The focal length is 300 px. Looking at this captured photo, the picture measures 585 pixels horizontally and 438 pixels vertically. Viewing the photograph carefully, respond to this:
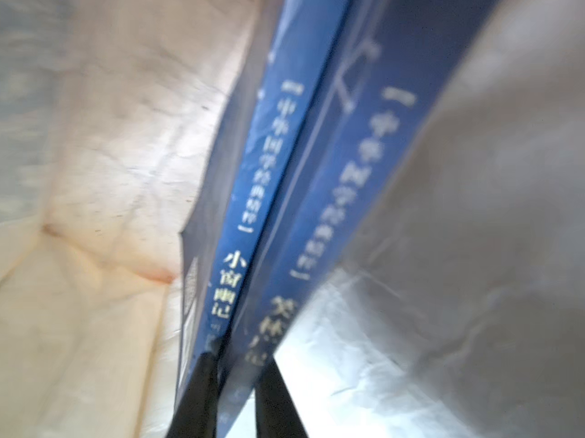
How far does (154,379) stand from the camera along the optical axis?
21.3 centimetres

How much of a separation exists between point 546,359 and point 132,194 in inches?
8.52

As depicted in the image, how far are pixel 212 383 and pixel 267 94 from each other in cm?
7.1

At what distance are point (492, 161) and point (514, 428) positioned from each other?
8.5cm

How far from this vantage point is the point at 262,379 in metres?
0.084

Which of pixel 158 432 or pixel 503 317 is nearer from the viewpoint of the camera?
pixel 503 317

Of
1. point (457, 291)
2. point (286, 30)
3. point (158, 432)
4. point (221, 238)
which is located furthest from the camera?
point (158, 432)

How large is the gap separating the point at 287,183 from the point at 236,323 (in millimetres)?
39

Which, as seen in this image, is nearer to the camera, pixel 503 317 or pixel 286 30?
pixel 286 30

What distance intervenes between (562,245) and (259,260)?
0.335ft

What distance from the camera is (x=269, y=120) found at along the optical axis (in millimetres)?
55

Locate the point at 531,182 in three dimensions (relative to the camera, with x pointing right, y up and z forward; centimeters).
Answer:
(8.0, 1.2, 12.1)

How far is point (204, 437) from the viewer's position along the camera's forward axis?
0.069m

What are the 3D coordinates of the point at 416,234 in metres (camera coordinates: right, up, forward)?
(0.051, -0.006, 0.144)

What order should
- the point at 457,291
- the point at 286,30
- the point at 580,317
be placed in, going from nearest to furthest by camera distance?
the point at 286,30 → the point at 580,317 → the point at 457,291

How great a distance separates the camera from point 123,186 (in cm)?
19.3

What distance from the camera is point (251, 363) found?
80mm

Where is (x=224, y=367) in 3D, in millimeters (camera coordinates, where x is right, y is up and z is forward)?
(-19, -38, 84)

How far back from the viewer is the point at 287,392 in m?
0.081

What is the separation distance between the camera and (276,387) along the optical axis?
0.082 metres

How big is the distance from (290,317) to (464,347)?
8.9 centimetres

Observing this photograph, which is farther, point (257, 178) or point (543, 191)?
point (543, 191)

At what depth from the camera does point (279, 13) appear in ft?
0.155
